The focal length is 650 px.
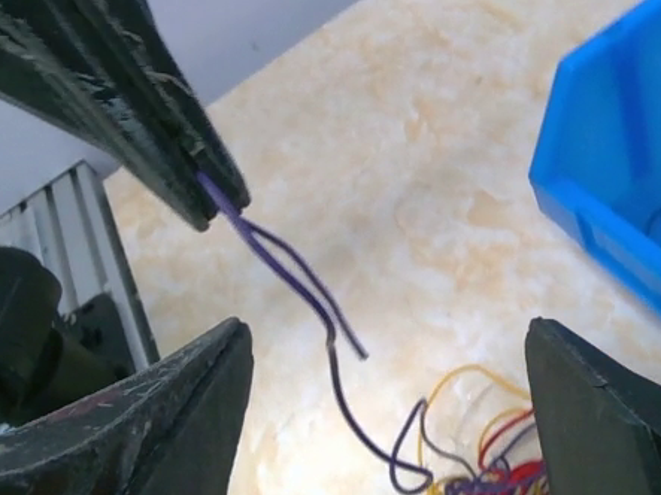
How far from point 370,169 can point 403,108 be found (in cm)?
6.5

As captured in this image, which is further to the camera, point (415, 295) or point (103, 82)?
point (415, 295)

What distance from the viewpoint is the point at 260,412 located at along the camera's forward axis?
0.409 meters

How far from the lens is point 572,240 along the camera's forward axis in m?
0.376

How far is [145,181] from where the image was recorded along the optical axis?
4.89 inches

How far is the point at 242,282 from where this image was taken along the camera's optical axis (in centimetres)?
48.4

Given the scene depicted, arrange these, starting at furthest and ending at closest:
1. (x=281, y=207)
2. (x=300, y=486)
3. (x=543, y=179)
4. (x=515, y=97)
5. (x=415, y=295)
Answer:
(x=281, y=207) > (x=515, y=97) > (x=415, y=295) > (x=300, y=486) > (x=543, y=179)

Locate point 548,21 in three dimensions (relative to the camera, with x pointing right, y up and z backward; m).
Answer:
(0.177, 0.184, -0.504)

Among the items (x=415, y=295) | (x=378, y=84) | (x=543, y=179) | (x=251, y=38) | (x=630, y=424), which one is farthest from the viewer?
(x=251, y=38)

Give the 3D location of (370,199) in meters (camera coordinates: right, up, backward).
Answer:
(0.031, 0.036, -0.475)

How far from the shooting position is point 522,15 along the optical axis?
0.522m

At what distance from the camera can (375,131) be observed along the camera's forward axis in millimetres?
517

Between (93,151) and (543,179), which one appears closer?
(543,179)

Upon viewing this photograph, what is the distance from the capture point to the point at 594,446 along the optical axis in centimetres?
9.5

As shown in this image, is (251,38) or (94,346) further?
(251,38)

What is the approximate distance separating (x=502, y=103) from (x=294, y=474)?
0.977 ft

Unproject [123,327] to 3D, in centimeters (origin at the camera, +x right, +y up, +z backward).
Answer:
(-15.5, -6.0, -51.0)

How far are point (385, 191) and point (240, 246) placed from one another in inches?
4.78

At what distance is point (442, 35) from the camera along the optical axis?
556 millimetres

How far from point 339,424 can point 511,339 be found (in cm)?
11.1

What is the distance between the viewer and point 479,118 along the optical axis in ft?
1.554

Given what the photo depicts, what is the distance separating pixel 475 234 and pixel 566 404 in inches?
12.11

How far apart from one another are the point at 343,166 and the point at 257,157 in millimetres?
94
